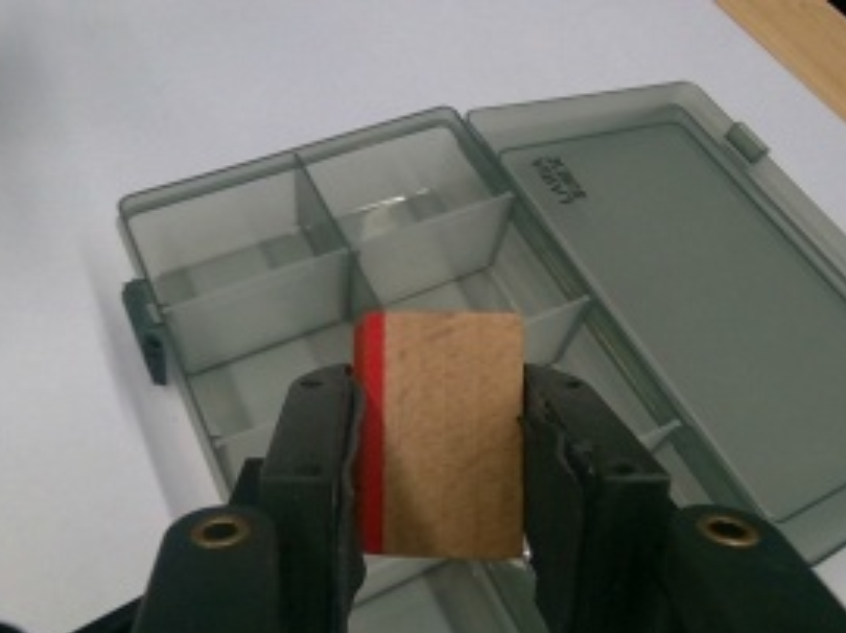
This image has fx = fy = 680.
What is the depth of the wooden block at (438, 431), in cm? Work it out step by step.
Actual size ≈ 3.0 cm
Edge pixels: (438, 311), (438, 556)
Size in pixels = 556 - 311 = 245 px
Distance from the camera = focal length * actual size / size in pixels = 680 * 3.0 / 245 = 8.3 cm
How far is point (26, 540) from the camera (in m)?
0.212
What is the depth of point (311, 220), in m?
0.251
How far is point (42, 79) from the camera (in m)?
0.308
